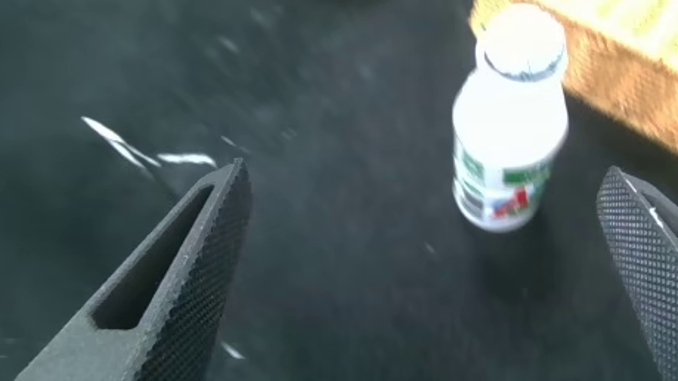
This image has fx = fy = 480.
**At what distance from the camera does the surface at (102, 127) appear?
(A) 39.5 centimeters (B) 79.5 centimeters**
(A) 39.5 centimeters

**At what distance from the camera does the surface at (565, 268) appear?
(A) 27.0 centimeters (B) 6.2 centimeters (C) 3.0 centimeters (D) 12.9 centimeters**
(A) 27.0 centimeters

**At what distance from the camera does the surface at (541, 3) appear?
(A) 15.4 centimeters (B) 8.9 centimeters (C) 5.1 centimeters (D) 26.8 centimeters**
(D) 26.8 centimeters

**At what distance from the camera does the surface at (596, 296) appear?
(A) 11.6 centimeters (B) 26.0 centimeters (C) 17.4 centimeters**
(B) 26.0 centimeters

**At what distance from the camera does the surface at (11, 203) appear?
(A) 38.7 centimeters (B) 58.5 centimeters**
(A) 38.7 centimeters

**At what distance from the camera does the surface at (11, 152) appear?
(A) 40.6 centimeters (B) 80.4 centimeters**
(A) 40.6 centimeters

